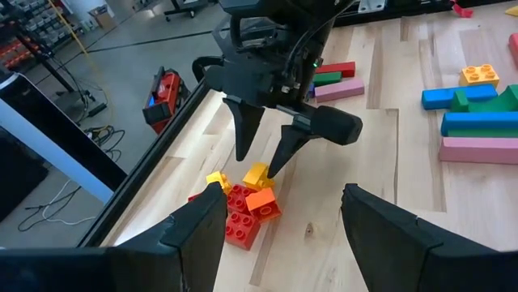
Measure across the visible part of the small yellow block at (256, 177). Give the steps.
Real size ≈ 3.0 cm
Endpoints: (243, 183), (266, 173)
Size in pixels = sqrt((266 - 243)^2 + (183 - 173)^2) = 25 px
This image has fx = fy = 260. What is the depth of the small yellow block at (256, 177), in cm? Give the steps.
Depth = focal length * real size / size in pixels = 260 * 3.0 / 25 = 31.2 cm
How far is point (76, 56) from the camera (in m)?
4.149
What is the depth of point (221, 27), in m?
0.588
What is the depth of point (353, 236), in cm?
9.3
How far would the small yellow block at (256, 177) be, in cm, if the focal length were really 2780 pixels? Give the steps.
Depth = focal length * real size / size in pixels = 2780 * 3.0 / 25 = 333.6 cm
